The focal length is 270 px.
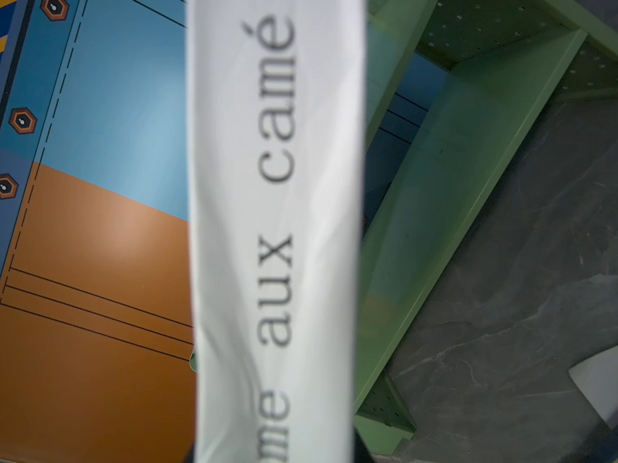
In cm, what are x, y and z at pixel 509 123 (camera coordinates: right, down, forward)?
(21.7, -11.1, 33.0)

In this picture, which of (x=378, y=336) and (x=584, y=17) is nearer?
(x=584, y=17)

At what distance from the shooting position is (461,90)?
0.43 meters

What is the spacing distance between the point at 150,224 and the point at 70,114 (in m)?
0.23

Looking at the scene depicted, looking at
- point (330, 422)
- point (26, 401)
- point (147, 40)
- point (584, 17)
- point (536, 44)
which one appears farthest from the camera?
point (26, 401)

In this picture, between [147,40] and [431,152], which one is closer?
[431,152]

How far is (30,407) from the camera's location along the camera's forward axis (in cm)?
51.1

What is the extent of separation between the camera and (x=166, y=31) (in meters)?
0.48

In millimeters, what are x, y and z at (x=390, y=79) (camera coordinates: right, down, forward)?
(77, -138, 277)

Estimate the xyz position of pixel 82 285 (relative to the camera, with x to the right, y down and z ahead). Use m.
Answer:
(-0.462, 0.103, 0.505)

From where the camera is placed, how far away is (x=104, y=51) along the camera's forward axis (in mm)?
458

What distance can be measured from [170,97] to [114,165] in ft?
0.54

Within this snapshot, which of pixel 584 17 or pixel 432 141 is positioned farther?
pixel 432 141

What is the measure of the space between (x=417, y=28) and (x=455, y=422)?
1.469 ft

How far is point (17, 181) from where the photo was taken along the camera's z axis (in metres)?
0.45

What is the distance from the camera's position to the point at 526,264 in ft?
1.28

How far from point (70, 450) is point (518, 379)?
33.32 inches

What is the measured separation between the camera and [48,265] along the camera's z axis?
48.4 cm

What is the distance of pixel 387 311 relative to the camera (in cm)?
40.2

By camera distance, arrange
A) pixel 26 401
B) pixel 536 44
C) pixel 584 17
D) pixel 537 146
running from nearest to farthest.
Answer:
pixel 584 17 → pixel 536 44 → pixel 537 146 → pixel 26 401

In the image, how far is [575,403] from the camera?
11.97 inches

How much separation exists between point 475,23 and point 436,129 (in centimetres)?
12.7

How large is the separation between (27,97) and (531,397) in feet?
2.82
